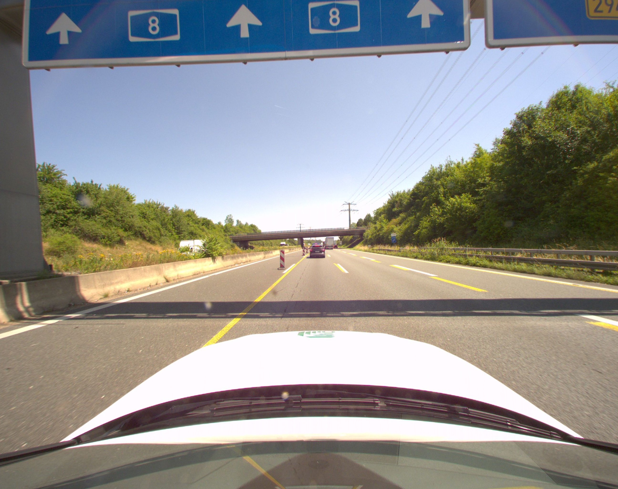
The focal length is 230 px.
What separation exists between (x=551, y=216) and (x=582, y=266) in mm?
8917

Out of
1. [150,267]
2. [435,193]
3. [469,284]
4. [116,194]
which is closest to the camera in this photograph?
[469,284]

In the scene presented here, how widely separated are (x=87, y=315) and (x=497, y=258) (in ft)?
60.4

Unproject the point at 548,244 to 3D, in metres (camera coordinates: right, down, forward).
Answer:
(15.50, 0.06, 15.27)

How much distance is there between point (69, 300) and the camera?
19.9 feet

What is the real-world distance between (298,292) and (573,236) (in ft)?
58.5

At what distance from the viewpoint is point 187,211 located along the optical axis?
70.7 meters

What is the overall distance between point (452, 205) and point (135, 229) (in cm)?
5140

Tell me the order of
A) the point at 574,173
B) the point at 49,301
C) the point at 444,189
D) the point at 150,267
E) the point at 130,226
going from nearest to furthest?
the point at 49,301
the point at 150,267
the point at 574,173
the point at 444,189
the point at 130,226

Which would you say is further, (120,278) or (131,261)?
(131,261)

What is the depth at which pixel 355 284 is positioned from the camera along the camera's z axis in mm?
8804

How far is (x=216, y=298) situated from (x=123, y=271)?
3.89 meters

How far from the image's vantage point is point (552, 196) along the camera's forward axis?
16.8 meters

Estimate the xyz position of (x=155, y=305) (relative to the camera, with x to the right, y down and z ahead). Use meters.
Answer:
(-4.09, 1.59, 5.99)

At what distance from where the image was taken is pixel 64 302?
5.94 metres

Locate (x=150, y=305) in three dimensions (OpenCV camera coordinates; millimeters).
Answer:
(-4193, 1594, 5966)

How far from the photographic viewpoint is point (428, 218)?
3109cm

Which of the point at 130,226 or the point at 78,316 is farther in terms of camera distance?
the point at 130,226

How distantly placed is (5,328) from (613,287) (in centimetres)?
1612

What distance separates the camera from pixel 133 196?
4747cm

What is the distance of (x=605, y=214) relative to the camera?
1276 centimetres

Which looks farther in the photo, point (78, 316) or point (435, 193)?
point (435, 193)

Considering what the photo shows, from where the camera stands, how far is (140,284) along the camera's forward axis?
333 inches
